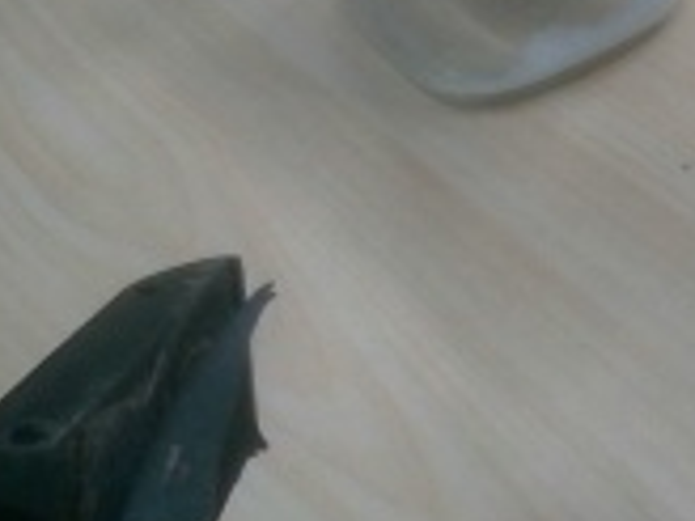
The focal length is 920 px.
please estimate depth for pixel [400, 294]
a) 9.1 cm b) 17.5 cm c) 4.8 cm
b
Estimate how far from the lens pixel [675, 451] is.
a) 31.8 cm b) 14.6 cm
b
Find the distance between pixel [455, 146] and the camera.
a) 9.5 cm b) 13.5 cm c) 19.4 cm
c
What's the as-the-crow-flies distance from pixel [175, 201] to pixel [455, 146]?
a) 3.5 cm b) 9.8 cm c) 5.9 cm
c
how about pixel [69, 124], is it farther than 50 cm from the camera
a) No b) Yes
a
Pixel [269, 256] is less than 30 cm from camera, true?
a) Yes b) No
a
